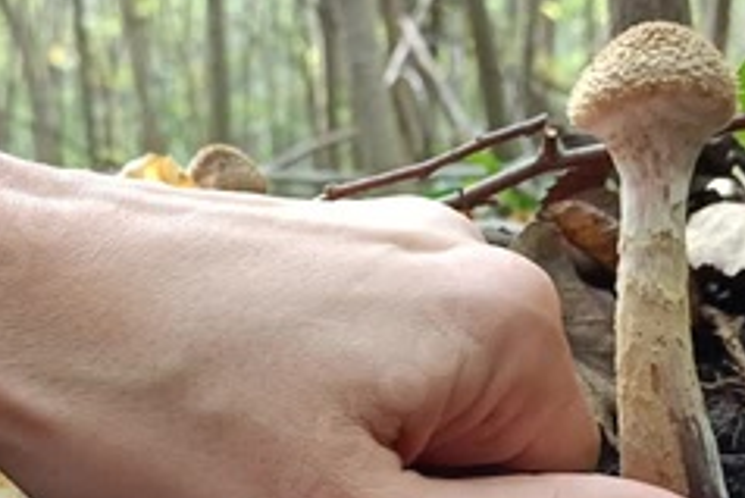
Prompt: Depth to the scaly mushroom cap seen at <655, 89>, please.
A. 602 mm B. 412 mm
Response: B

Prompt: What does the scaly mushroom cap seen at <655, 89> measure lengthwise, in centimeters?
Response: 3.1 cm

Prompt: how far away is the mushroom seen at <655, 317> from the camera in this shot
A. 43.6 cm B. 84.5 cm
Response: A

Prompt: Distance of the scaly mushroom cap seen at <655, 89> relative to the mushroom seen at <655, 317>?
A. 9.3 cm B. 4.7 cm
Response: B

